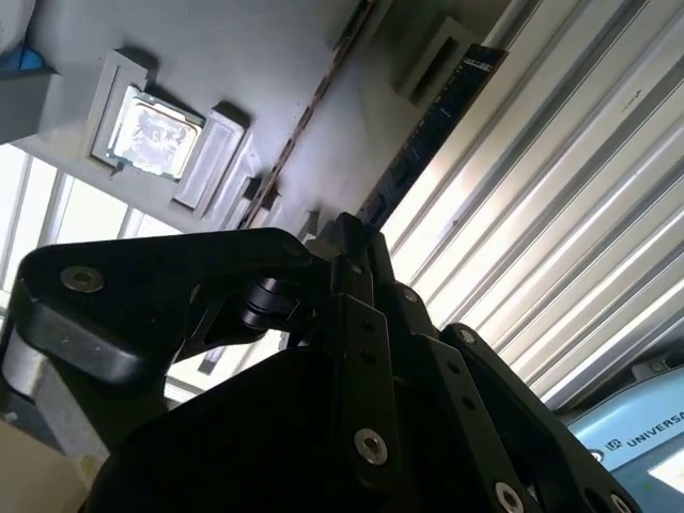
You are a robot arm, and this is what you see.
Euclidean the ram at (428, 144)–the spot at (398, 463): 4.2 inches
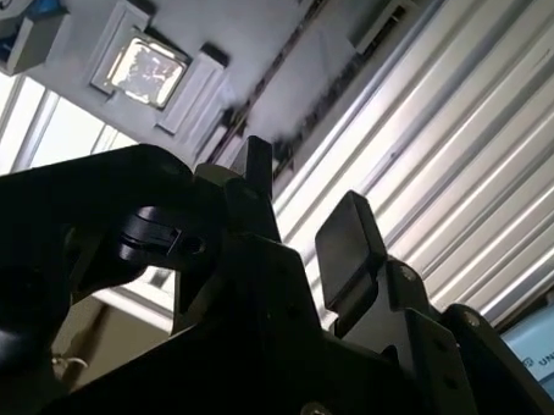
Euclidean the spot at (333, 119)–the ram stick at (276, 64): 1.8 inches
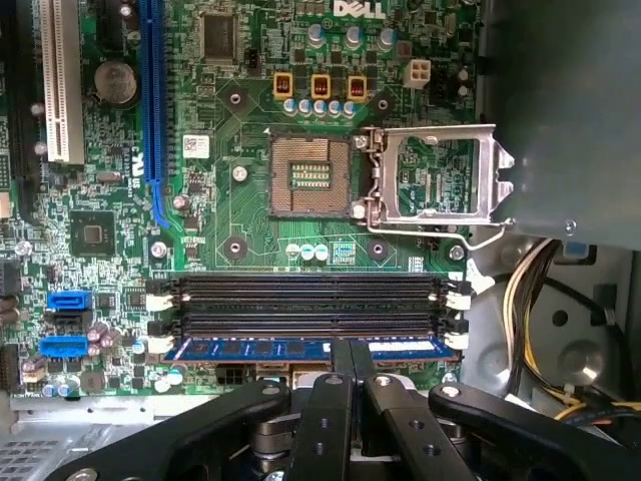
Euclidean the spot at (110, 254)–the thin blue ram stick at (300, 348): 4.3 inches
